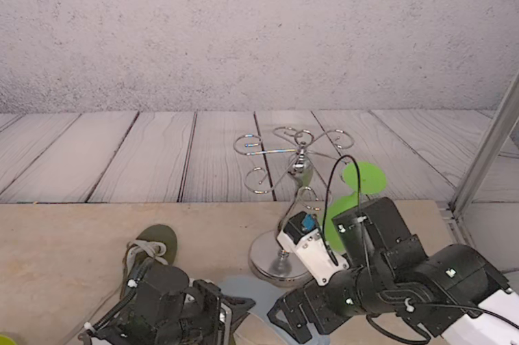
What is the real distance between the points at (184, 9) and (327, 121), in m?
0.387
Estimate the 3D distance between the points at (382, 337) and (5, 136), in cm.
87.6
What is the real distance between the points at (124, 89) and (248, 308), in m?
0.528
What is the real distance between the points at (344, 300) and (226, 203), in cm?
67.8
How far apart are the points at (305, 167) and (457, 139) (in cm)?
45.2
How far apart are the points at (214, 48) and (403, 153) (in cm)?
49.9
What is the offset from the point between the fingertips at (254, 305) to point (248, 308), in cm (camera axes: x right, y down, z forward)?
-1.4, 0.1, -3.0
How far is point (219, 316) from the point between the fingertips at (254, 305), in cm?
10.0
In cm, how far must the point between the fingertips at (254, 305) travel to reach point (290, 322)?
19.3
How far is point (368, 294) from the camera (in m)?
0.577
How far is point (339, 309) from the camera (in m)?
0.625
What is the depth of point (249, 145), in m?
0.948
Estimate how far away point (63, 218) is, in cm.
122.9
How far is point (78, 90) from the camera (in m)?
1.045
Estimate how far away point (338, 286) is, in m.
0.620
